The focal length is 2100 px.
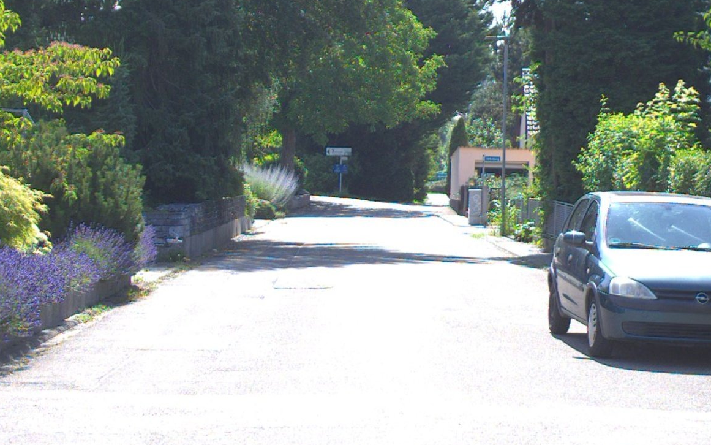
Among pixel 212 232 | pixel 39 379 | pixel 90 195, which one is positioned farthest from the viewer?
pixel 212 232

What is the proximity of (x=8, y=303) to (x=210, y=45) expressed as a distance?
24.5 m

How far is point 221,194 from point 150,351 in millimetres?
21952

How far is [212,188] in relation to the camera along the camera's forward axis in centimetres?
4061

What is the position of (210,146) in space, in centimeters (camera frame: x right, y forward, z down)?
(-274, 3974, -144)

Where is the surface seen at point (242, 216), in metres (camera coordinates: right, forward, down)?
(-2.46, 45.51, -0.14)

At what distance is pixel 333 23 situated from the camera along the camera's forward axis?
43.2 m

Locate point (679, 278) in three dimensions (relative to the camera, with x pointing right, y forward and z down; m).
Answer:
(2.68, 17.32, 0.46)

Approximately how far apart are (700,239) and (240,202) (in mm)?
26012

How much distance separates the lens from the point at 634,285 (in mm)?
17615

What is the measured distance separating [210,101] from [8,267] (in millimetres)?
24536

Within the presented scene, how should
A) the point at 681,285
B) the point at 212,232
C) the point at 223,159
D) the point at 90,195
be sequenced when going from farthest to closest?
the point at 223,159, the point at 212,232, the point at 90,195, the point at 681,285

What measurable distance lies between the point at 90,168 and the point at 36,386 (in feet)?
31.4

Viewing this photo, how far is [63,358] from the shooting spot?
656 inches

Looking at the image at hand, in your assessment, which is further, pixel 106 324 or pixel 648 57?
pixel 648 57

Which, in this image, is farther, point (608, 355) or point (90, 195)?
point (90, 195)

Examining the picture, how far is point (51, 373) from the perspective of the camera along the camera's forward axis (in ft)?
50.6

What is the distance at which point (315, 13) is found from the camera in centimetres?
4306

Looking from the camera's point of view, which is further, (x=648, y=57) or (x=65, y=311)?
(x=648, y=57)

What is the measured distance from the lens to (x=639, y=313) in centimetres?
1727

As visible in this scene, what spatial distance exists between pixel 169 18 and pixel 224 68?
2.05 meters

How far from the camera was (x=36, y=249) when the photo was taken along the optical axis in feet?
64.8

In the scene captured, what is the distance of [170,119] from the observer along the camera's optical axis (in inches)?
1552
